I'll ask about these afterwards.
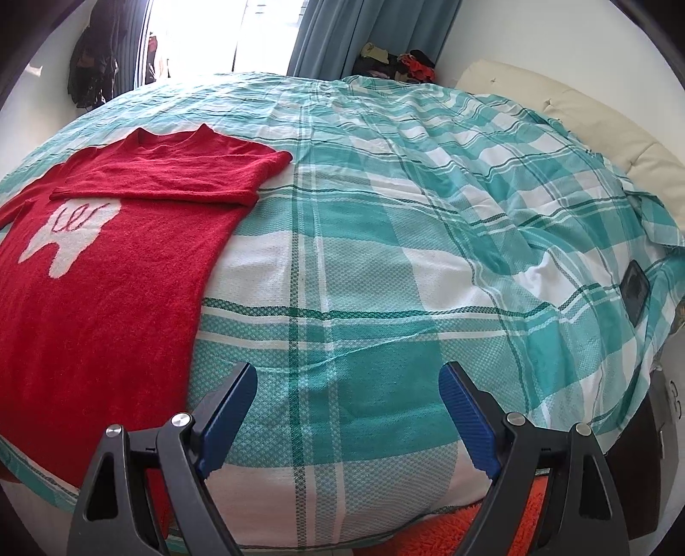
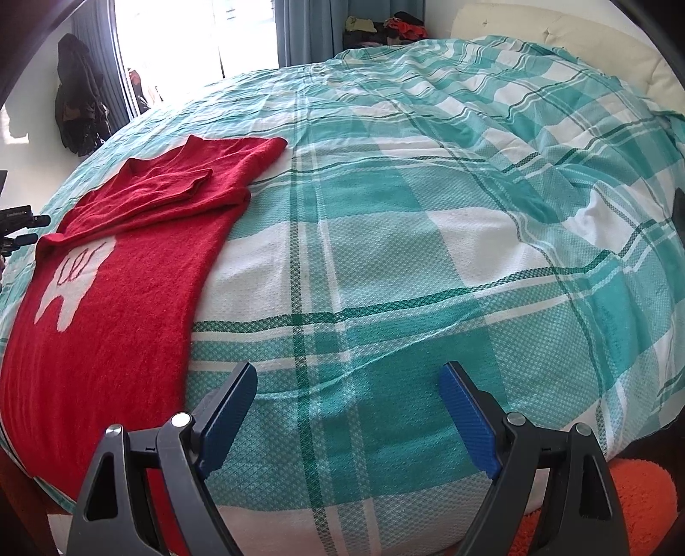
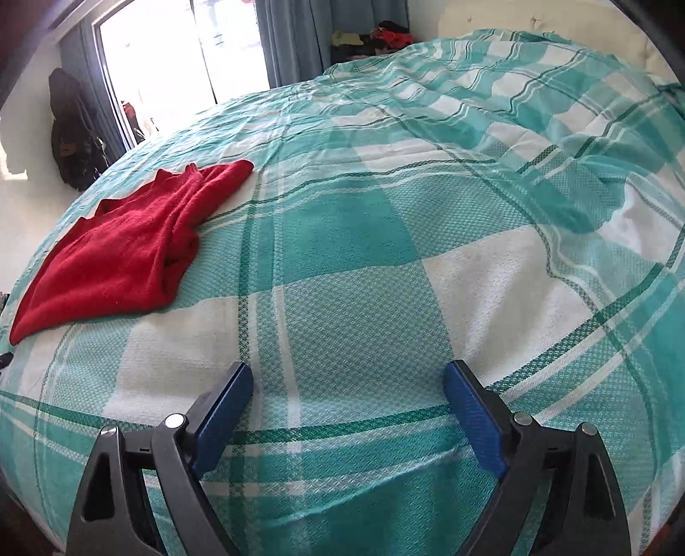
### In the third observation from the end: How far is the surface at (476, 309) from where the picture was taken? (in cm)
20.0

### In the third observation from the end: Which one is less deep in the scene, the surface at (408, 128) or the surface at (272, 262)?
surface at (272, 262)

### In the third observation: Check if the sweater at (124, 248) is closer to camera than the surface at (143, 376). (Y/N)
N

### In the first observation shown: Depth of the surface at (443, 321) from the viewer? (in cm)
18.5

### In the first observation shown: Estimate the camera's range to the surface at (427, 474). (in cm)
12.2

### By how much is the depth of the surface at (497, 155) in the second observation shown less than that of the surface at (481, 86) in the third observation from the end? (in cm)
64.4

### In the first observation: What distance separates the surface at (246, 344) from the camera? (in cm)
14.0

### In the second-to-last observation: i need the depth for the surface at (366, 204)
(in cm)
19.1

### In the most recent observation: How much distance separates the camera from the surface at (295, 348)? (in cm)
9.8

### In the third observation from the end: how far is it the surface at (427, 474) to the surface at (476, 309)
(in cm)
13.5

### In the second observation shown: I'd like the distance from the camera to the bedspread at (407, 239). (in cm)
16.6

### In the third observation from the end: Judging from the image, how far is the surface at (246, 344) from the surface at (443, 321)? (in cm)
13.6

